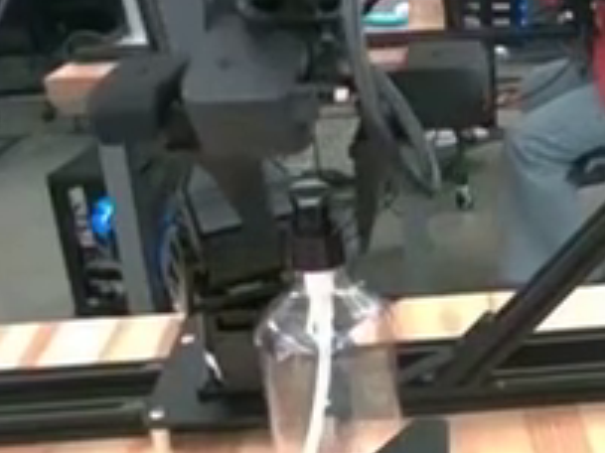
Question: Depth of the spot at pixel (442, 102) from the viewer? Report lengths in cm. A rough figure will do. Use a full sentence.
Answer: Along the camera's viewing axis, the spot at pixel (442, 102) is 44 centimeters out.

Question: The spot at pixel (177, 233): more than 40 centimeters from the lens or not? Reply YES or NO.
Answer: YES

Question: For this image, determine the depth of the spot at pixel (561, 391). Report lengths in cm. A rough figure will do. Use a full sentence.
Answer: The distance from the camera to the spot at pixel (561, 391) is 63 centimeters.

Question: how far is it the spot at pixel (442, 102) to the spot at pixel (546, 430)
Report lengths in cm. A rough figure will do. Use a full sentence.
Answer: The estimated distance from the spot at pixel (546, 430) to the spot at pixel (442, 102) is 26 centimeters.

